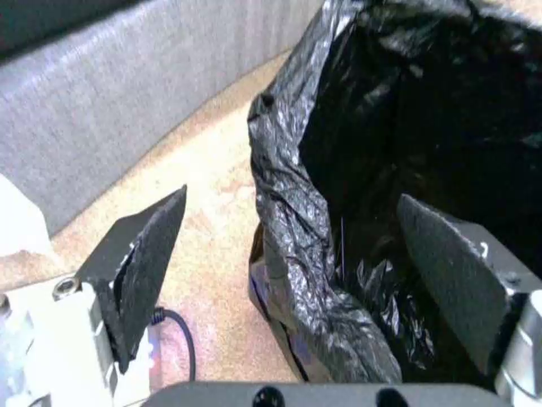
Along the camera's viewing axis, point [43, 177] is thirty-eight centimetres out.
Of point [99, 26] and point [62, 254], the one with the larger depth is point [62, 254].
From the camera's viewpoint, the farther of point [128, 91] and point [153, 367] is point [128, 91].
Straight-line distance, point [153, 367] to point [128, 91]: twenty-nine centimetres.
